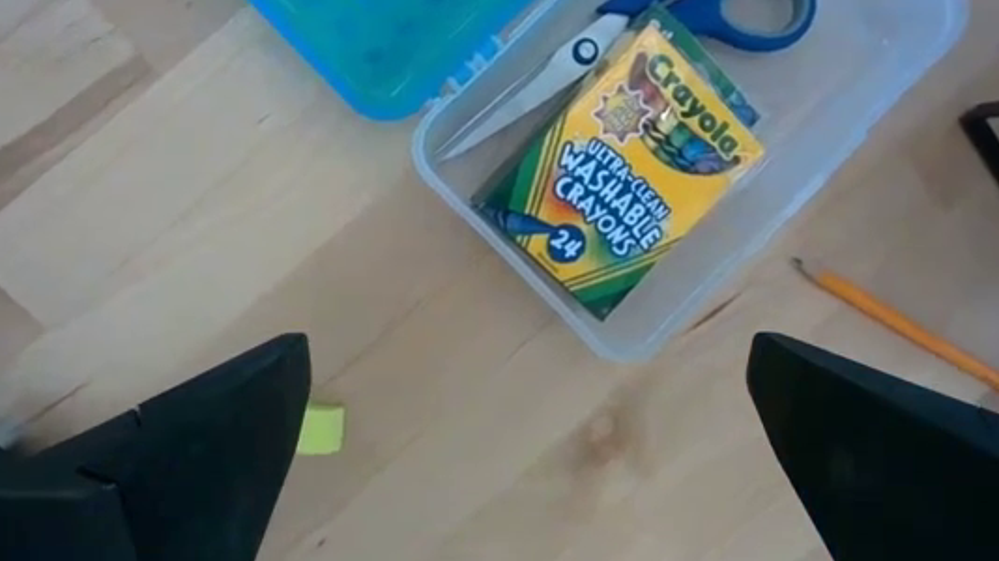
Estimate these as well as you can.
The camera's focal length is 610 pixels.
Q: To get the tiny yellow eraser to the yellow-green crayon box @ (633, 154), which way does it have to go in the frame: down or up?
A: up
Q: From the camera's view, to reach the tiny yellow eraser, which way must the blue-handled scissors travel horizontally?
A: left
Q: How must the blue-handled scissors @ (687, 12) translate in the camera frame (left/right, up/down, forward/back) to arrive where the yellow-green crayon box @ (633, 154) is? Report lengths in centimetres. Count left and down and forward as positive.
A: (3.1, 6.7, -2.4)
